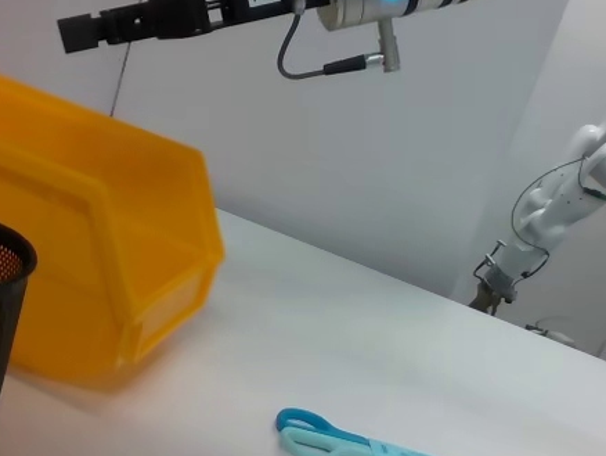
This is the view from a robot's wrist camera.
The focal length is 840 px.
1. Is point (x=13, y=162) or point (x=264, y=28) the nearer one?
Point (x=13, y=162)
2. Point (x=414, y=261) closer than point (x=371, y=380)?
No
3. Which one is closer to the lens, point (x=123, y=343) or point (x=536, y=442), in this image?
Point (x=123, y=343)
